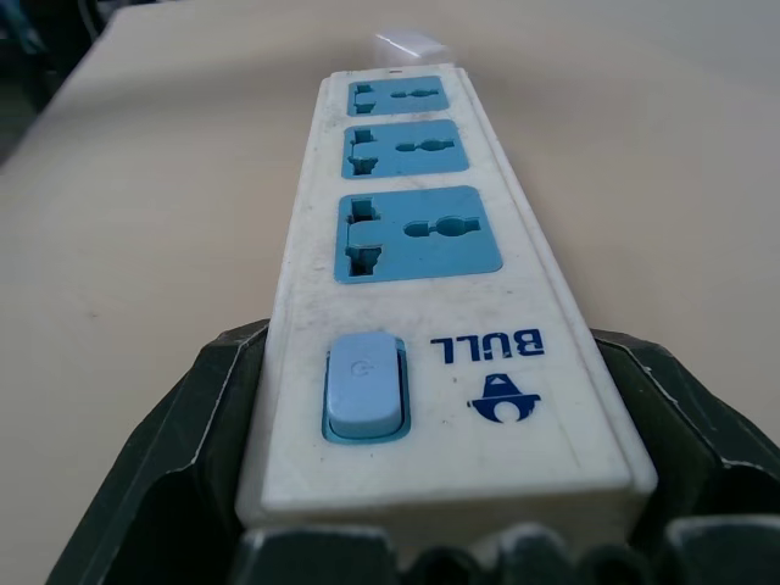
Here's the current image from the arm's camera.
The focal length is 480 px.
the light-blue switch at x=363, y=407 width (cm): 1.0
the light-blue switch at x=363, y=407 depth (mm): 66
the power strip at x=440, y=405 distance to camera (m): 0.069
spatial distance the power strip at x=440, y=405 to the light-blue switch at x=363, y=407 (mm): 11
